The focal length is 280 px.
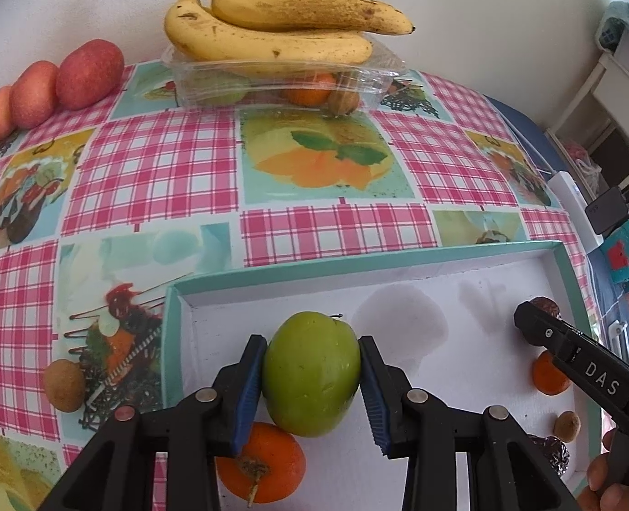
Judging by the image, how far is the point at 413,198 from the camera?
7.17 inches

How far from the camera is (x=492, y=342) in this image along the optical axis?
0.150m

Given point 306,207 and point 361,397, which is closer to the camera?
point 361,397

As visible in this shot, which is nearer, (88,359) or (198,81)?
(88,359)

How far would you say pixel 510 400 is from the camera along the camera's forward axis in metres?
0.134

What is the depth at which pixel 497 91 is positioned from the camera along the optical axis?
355mm

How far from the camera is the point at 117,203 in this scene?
0.459 feet

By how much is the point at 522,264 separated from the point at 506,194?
0.231 ft

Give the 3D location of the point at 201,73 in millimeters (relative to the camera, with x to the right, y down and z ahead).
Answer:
(-76, -125, 150)

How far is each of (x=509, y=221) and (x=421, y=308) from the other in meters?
0.135

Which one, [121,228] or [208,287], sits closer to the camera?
[208,287]

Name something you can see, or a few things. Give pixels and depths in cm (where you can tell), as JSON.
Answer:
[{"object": "orange mandarin", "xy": [261, 462], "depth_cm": 7.8}, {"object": "clear plastic container", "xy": [285, 80]}, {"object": "green apple", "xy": [311, 374], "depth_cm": 8.8}, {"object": "small brown fruit", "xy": [64, 385]}, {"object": "shallow white tray", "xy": [394, 266], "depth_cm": 14.1}, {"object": "small brown nut", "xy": [567, 424]}]

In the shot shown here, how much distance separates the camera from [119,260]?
0.128 meters

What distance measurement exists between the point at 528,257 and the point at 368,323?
0.532 ft

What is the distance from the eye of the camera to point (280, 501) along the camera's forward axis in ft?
0.302

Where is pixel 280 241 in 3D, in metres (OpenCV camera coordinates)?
(-0.018, -0.007, 0.151)

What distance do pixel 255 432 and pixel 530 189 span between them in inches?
13.05

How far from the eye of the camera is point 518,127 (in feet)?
1.097
